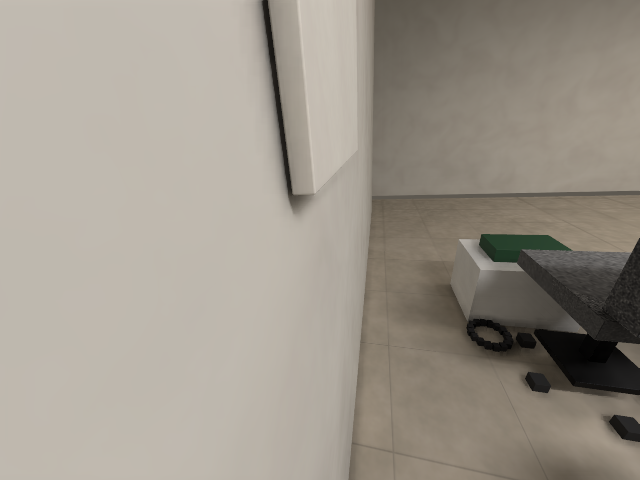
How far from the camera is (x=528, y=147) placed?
11.473 ft

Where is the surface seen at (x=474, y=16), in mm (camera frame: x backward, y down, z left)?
(-3045, -2906, -2009)

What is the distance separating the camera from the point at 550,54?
3037 mm

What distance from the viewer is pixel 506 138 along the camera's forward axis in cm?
351.0

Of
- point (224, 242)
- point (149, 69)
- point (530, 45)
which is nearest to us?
point (149, 69)

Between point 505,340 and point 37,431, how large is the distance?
1.68 meters

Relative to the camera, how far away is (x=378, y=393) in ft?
3.60

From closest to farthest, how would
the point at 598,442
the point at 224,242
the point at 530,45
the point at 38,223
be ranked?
the point at 38,223, the point at 224,242, the point at 598,442, the point at 530,45

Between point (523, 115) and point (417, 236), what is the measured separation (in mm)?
2639

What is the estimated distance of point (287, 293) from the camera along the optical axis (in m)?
0.21

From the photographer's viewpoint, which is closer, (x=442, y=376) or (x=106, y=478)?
(x=106, y=478)

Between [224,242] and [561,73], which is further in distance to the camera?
[561,73]

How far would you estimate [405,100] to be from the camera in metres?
3.59

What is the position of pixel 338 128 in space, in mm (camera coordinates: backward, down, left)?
(-296, -141, -23)

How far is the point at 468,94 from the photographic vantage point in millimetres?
3391

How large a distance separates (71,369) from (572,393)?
165.5 centimetres

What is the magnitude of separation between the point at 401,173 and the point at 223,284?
4.34 metres

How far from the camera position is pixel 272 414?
0.601ft

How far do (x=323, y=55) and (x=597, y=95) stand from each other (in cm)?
499.1

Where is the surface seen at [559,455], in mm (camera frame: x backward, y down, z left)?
(-848, 781, -868)

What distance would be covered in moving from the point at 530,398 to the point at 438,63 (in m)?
4.01

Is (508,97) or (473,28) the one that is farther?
(508,97)

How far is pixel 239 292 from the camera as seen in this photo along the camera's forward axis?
0.441ft
